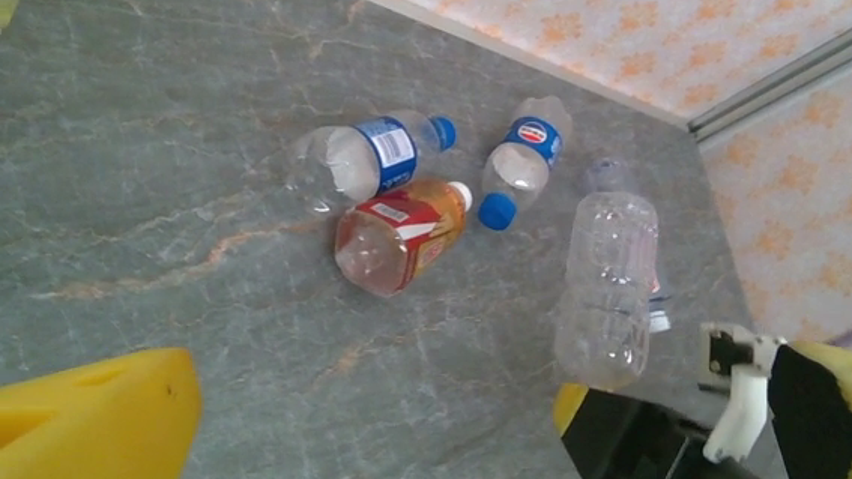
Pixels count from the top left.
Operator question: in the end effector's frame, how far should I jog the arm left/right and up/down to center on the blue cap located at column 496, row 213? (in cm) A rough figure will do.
Move the gripper 1 cm right and 19 cm down.
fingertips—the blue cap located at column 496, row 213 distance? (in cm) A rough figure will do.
42 cm away.
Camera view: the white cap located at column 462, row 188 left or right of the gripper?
For the white cap located at column 462, row 188, it's left.
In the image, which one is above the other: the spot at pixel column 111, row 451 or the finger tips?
The finger tips appear above the spot at pixel column 111, row 451 in the image.
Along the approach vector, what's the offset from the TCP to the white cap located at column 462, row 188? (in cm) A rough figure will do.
Still 37 cm.
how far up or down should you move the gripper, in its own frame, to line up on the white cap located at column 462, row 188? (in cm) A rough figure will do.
Move the gripper 17 cm down.
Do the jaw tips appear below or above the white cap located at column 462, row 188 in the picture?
The jaw tips appear below the white cap located at column 462, row 188 in the picture.
